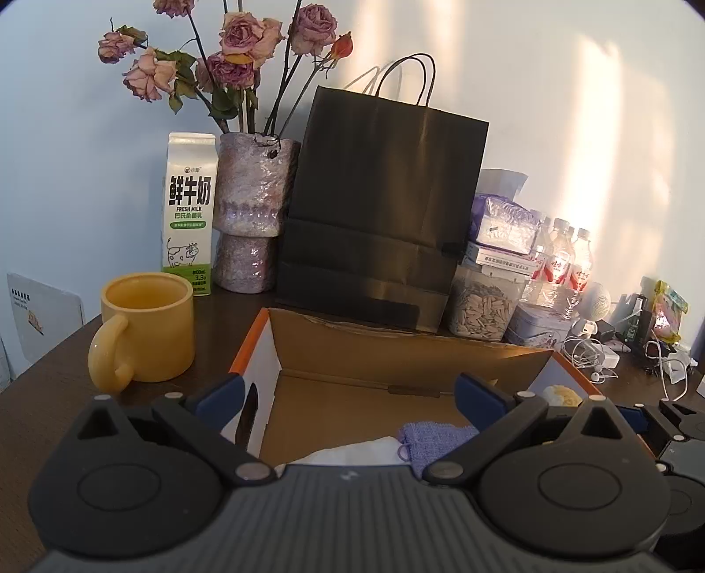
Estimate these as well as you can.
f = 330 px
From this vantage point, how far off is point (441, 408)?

Close to 0.314 m.

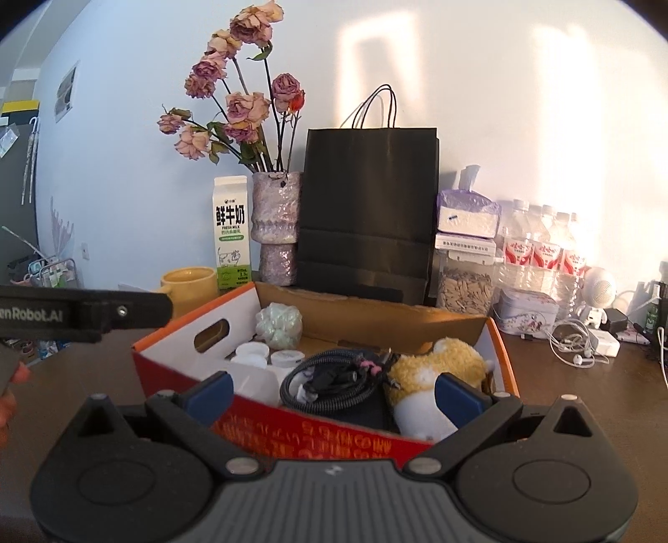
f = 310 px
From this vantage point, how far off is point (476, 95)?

Close to 0.473 m.

